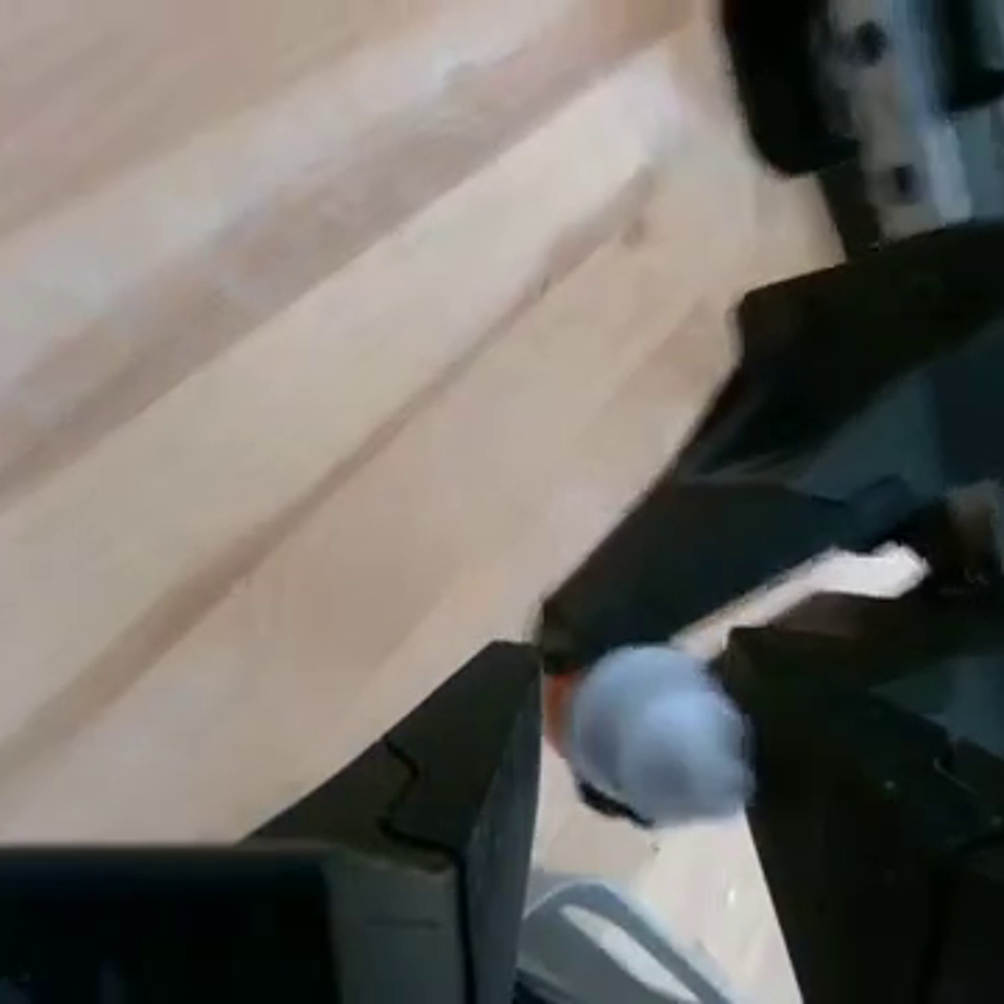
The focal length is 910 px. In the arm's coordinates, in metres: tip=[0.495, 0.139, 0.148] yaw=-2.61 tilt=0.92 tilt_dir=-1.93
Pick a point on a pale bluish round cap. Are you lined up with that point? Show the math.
Pale bluish round cap: at (659, 732)
Going straight down, the gripper lands at: (634, 660)
Gap right in the picture ≈ -0.011 m (measured in the arm's xy plane; from this camera angle, the point appears right of the landing spot)
Gap up in the picture ≈ -0.007 m
Picture right, in the arm's axes = (cos(yaw), sin(yaw)) = (cos(-2.61), sin(-2.61)) = (-0.862, -0.507)
Picture up, in the arm's axes = (-sin(yaw), cos(yaw)) = (0.507, -0.862)
Move = gap right * picture right + gap up * picture up = -0.011 * (-0.862, -0.507) + (-0.007) * (0.507, -0.862) = (0.006, 0.012) m
Goal = tip + move = (0.495, 0.139) + (0.006, 0.012) = (0.501, 0.151) m
Length of the move = sqrt(0.006^2 + 0.012^2) = 0.013 m
Lined up (within 0.02 m)? 0.013 < 0.02, so yes
